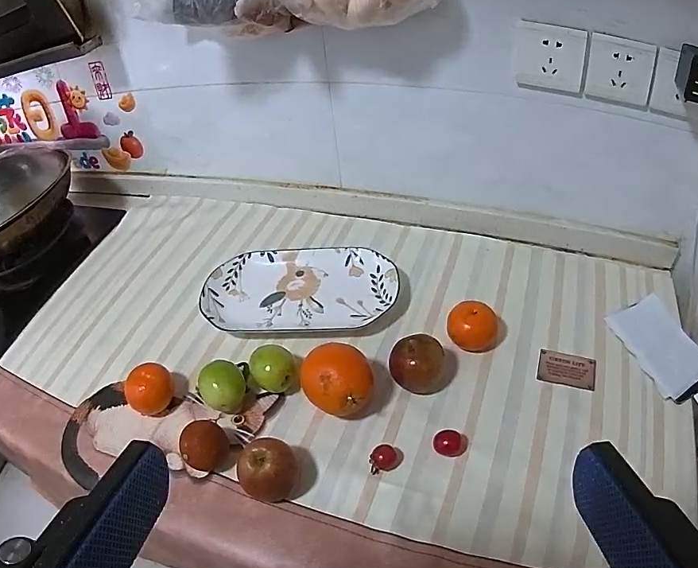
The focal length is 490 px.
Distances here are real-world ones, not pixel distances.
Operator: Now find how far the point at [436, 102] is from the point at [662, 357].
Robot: Roughly 449mm.
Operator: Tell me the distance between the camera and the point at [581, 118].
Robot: Roughly 565mm.
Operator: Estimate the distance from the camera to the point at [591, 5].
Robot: Roughly 459mm.
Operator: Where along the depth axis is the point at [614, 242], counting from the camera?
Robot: Roughly 657mm.
